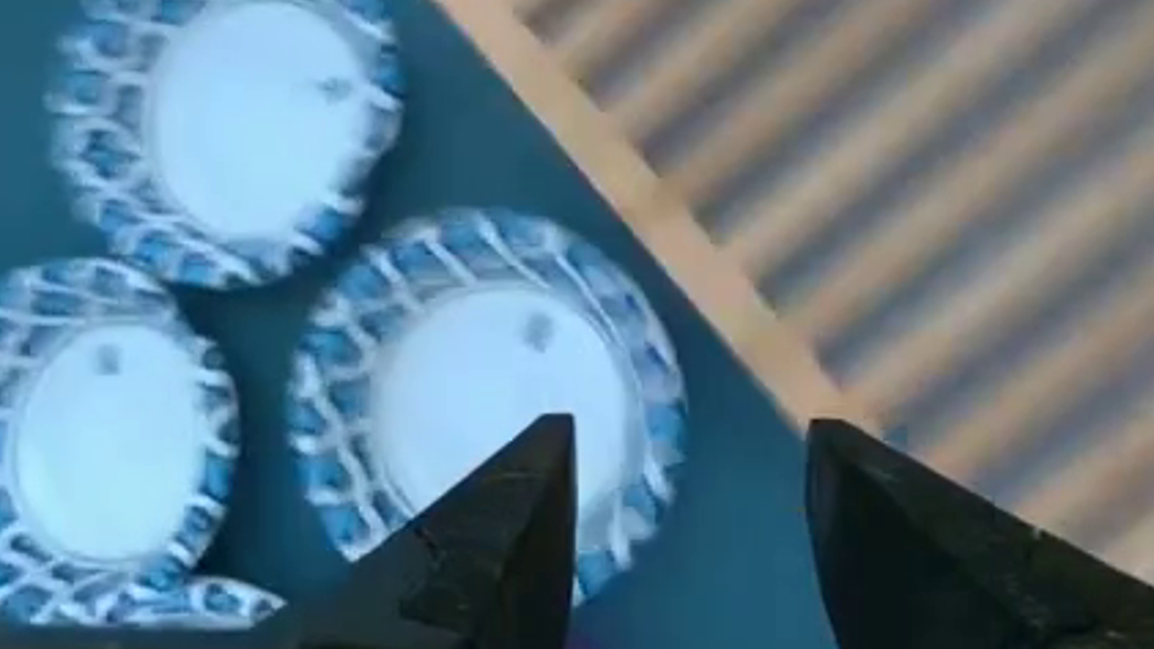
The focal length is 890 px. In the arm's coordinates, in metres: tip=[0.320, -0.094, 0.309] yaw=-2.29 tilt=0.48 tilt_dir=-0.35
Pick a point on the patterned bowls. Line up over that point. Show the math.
Patterned bowls: pixel (486, 387)
Spot straight below the gripper: (750, 400)
Gap right in the picture ≈ -0.127 m
Gap up in the picture ≈ 0.006 m
Picture right, in the arm's axes = (cos(yaw), sin(yaw)) = (cos(-2.29), sin(-2.29)) = (-0.659, -0.752)
Picture up, in the arm's axes = (-sin(yaw), cos(yaw)) = (0.752, -0.659)
Move = gap right * picture right + gap up * picture up = -0.127 * (-0.659, -0.752) + 0.006 * (0.752, -0.659) = (0.088, 0.092) m
New position = tip + move = (0.320, -0.094) + (0.088, 0.092) = (0.408, -0.002) m
Length of the move = sqrt(0.088^2 + 0.092^2) = 0.127 m
Lined up to begin with (within 0.02 m)? 0.127 >= 0.02, so no
